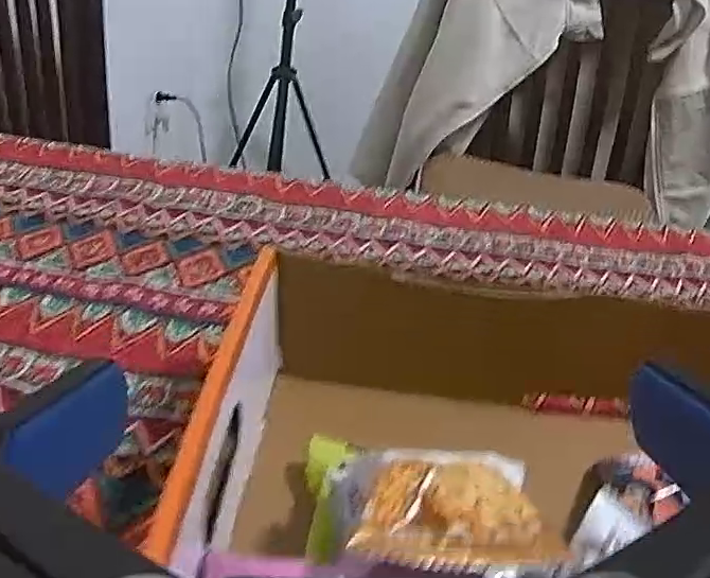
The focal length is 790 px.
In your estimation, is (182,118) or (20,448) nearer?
(20,448)

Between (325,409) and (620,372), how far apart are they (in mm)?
143

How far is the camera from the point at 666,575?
6.5 centimetres

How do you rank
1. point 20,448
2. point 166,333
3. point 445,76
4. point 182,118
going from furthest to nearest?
point 182,118, point 445,76, point 166,333, point 20,448

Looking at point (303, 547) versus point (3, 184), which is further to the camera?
point (3, 184)

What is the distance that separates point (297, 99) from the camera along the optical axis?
173.3cm

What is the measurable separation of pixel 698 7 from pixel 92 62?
2.880 feet

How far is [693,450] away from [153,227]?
0.431m

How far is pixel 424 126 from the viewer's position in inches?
45.33

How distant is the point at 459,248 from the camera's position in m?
0.519

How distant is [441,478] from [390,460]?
0.065ft

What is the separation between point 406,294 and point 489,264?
159 millimetres

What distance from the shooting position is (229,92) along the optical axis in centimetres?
162.6

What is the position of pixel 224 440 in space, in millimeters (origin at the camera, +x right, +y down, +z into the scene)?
(-47, 55, 281)

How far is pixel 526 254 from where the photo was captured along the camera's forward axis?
52.1 cm

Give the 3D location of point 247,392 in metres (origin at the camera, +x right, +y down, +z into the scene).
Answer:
(-0.044, 0.043, 0.319)

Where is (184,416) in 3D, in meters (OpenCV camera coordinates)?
(-0.076, 0.059, 0.350)

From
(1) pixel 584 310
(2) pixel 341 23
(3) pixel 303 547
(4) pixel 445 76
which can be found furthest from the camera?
(2) pixel 341 23

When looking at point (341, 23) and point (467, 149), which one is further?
point (341, 23)

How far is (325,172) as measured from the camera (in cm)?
181.8

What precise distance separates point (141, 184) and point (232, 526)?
31.4 centimetres

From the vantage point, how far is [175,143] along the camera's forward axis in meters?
1.510

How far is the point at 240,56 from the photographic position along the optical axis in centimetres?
167.2
